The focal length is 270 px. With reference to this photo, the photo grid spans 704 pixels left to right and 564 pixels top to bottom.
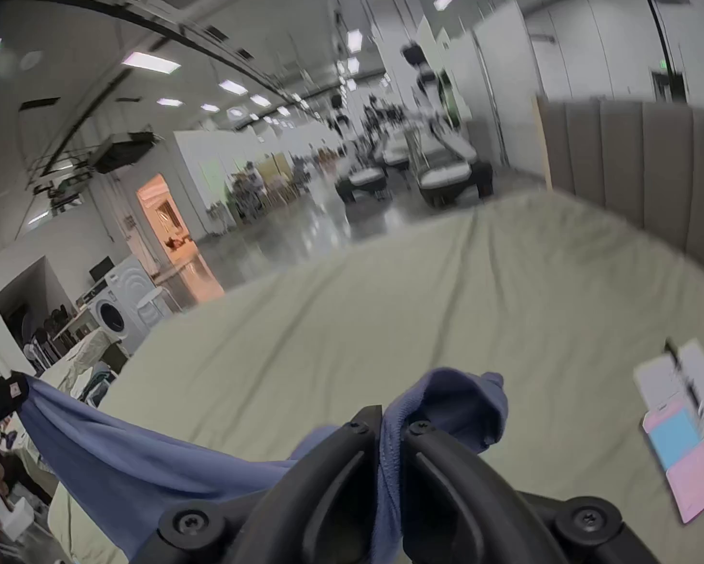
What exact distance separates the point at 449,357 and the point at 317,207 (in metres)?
4.768

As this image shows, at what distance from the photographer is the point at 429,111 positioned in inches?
78.04

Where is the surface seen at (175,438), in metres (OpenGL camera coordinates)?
(-0.412, -0.339, -0.477)

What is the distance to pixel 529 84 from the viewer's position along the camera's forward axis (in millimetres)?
1695

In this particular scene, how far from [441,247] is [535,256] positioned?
0.922 feet

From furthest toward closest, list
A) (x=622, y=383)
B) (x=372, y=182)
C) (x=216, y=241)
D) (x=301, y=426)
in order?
(x=216, y=241) > (x=372, y=182) > (x=301, y=426) > (x=622, y=383)

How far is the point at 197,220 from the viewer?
265.53 inches

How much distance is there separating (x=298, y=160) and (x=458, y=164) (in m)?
6.217

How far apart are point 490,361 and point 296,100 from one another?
28.406 feet

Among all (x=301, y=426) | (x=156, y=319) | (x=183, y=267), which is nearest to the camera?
(x=301, y=426)

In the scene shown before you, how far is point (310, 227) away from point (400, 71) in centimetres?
404.7

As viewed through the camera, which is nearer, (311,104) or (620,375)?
(620,375)

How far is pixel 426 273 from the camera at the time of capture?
0.678 m

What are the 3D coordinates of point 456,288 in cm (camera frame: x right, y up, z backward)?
(22.9, -1.3, -57.6)

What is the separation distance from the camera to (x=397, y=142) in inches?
200.91

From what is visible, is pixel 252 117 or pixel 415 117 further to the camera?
pixel 252 117

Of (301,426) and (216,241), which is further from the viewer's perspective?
(216,241)

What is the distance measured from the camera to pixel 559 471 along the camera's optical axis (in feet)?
0.664

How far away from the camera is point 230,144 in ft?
23.304

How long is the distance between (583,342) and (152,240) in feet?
29.700

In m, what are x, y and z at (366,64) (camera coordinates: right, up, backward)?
(0.197, 6.305, -6.402)

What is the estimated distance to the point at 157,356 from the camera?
897 millimetres

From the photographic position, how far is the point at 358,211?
3602mm
